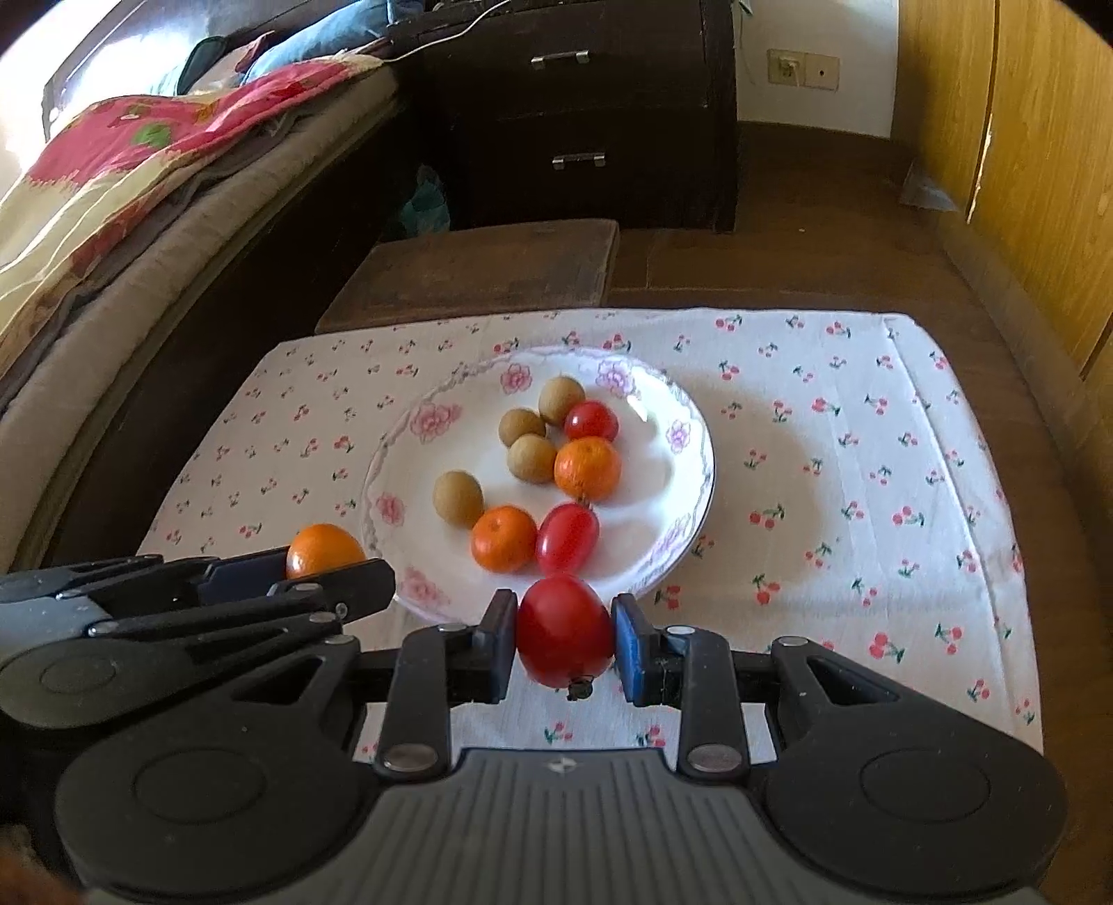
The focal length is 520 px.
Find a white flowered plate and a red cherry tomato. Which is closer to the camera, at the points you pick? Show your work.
White flowered plate: at (651, 520), depth ≈ 25.3 cm
Red cherry tomato: at (565, 636), depth ≈ 12.7 cm
Depths: 12.7 < 25.3
Answer: red cherry tomato
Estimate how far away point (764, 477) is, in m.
0.266
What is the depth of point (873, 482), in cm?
24.8
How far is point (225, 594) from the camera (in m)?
0.152
